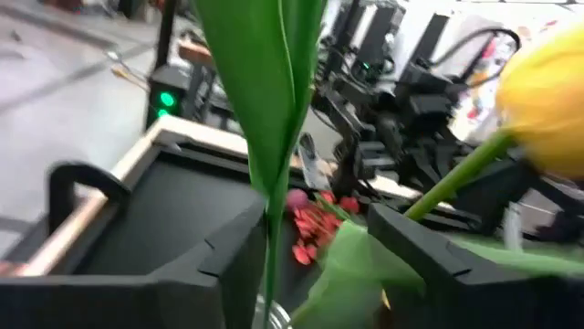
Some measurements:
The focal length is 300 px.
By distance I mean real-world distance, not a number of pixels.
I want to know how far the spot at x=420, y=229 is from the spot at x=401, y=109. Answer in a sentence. A straight line from the spot at x=420, y=229 to the spot at x=401, y=109 would be 39.9cm long.
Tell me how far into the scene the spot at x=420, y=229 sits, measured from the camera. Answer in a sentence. Relative to the camera, the spot at x=420, y=229 sits at a depth of 8.1cm.
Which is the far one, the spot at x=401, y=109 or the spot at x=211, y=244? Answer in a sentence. Of the spot at x=401, y=109 and the spot at x=211, y=244, the one sitting further away is the spot at x=401, y=109.
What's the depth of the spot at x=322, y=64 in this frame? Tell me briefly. The camera depth at the spot at x=322, y=64 is 172.6cm.
